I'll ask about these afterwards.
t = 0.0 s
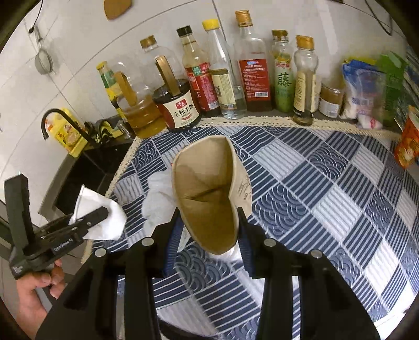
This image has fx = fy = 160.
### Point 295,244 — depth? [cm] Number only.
18.9

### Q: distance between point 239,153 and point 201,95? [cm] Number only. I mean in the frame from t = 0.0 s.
17.3

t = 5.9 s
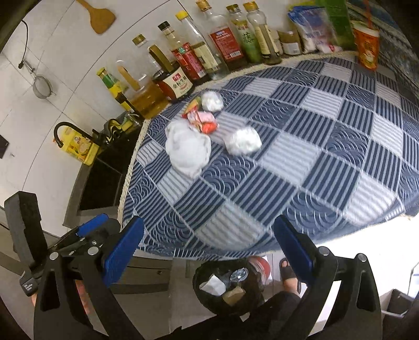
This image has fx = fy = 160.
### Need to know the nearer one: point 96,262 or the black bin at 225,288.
point 96,262

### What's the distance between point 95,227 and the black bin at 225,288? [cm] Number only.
53.9

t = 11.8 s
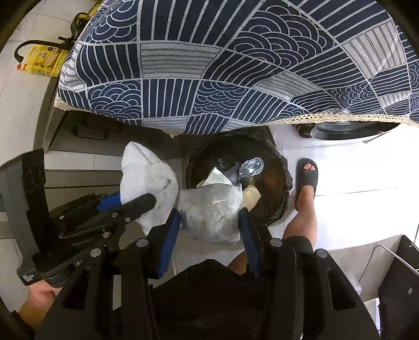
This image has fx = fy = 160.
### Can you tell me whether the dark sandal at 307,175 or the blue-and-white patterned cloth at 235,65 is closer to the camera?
blue-and-white patterned cloth

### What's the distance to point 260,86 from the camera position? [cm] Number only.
19.3

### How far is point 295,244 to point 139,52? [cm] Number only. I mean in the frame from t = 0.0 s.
55.7

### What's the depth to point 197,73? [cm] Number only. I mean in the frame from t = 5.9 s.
42.6

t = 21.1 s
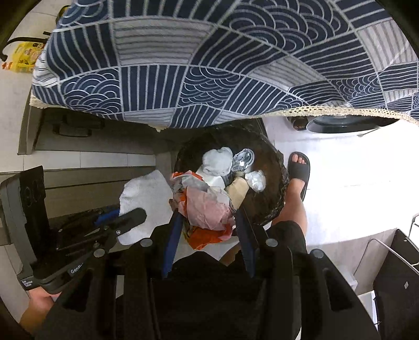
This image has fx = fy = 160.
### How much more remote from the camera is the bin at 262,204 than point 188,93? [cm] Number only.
17.0

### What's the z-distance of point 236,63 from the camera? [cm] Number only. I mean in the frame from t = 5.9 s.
40.0

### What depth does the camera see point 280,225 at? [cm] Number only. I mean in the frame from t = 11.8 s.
77.8

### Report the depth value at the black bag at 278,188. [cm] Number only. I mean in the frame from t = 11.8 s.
35.2

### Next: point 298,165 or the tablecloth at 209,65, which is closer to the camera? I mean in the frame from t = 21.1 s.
tablecloth at 209,65

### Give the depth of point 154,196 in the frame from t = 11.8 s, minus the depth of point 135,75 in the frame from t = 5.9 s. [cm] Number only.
-23.3

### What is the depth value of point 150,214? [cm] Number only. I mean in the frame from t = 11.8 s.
16.8

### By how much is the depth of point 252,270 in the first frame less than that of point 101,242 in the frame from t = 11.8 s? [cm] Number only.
2.9

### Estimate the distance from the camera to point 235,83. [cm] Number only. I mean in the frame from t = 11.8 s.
19.0

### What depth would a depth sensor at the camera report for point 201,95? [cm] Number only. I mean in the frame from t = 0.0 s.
35.6

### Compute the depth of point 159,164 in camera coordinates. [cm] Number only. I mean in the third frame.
16.1

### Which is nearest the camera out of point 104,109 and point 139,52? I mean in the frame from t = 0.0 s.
point 139,52

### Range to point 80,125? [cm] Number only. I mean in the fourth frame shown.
28.0

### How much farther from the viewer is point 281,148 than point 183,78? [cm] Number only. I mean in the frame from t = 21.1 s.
59.6

